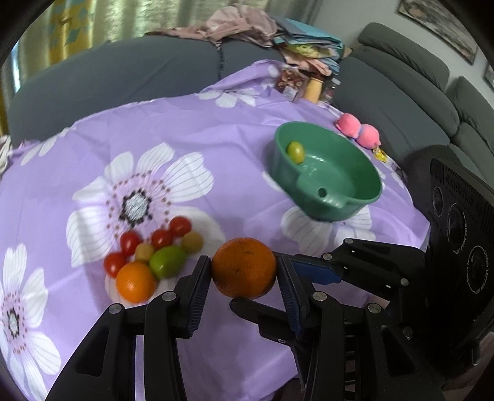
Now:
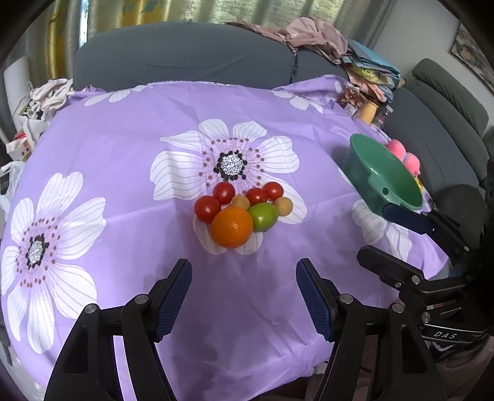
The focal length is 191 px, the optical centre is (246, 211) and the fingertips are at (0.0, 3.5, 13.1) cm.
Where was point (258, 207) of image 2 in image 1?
[157, 256]
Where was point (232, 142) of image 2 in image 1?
[134, 181]
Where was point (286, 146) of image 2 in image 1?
[196, 164]
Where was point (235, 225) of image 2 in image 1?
[131, 285]
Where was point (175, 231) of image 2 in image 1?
[90, 296]
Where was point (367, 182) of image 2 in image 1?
[296, 186]
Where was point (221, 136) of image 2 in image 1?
[124, 176]
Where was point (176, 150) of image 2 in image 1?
[83, 207]
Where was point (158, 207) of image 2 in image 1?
[76, 273]
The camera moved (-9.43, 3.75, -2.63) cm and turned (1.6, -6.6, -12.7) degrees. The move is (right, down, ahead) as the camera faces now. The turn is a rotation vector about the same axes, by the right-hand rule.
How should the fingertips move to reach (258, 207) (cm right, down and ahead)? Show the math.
Same point in image 1: (157, 256)
Lens distortion: too large to triangulate
Depth by eye: about 21.6 cm
Right of the camera = (x - centre x) * depth / focal length = (258 - 246) * 21.6 / 191 = 1.4 cm
Down from the camera = (y - centre y) * depth / focal length = (207 - 211) * 21.6 / 191 = -0.5 cm
From the fingertips = (right, down, depth) - fingertips = (1.4, -0.5, 21.6) - (0.0, 3.5, 13.1) = (1.4, -4.0, 8.5) cm
Between the fingers? no
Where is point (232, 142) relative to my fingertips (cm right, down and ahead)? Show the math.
Same point in image 1: (134, 181)
Lens distortion: too large to triangulate
Depth by eye: about 27.3 cm
Right of the camera: about -2.1 cm
Down from the camera: about -10.3 cm
From the fingertips = (right, down, depth) - fingertips = (-2.1, -10.3, 27.3) - (0.0, 3.5, 13.1) = (-2.1, -13.8, 14.2) cm
Between the fingers? no
